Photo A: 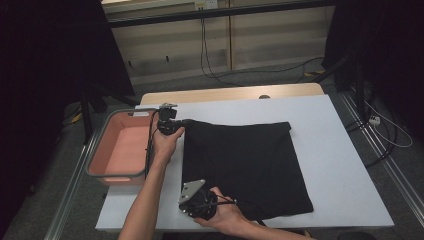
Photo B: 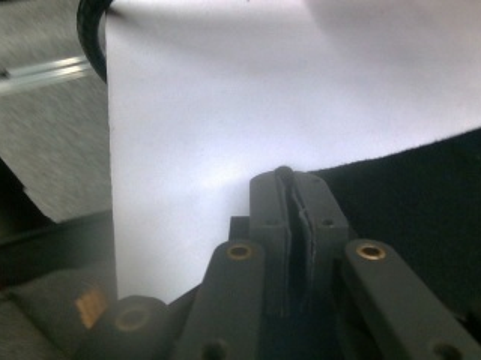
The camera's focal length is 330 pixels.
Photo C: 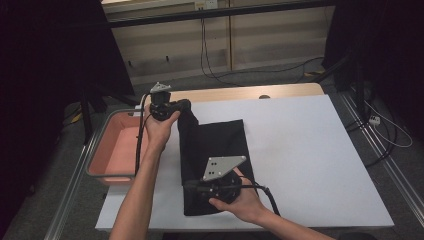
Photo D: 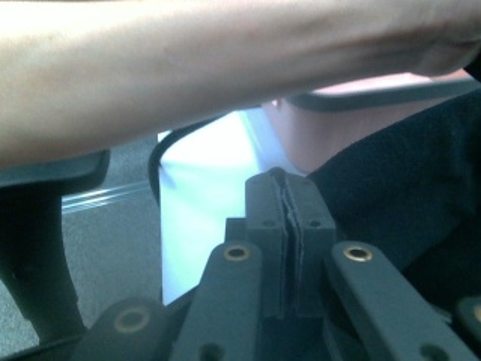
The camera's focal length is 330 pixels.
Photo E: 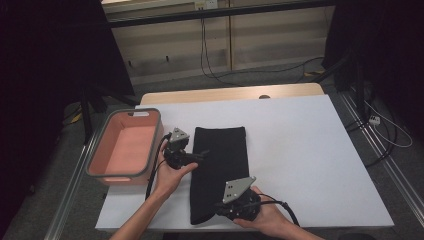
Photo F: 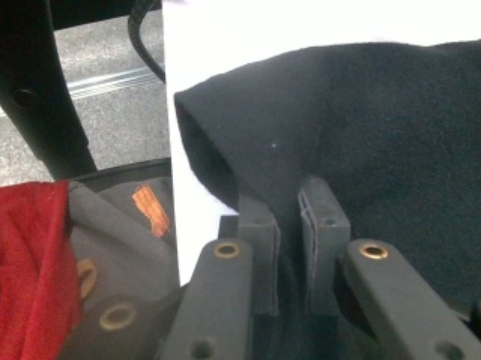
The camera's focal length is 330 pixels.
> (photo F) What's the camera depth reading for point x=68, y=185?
26.5 centimeters
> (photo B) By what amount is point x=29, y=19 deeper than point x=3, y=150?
25.4 centimeters
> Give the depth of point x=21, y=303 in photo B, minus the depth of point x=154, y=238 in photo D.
-91.9 centimeters
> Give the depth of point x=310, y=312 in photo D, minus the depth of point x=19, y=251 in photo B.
-21.7 centimeters
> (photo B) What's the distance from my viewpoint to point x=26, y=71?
109.7 centimeters
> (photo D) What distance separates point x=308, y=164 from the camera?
30.2 centimeters
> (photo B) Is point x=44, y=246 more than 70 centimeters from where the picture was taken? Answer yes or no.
no
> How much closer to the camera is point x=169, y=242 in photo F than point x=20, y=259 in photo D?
8.6 centimeters
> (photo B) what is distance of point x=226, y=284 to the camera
6.1 centimeters
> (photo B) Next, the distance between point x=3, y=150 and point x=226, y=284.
112.7 centimeters
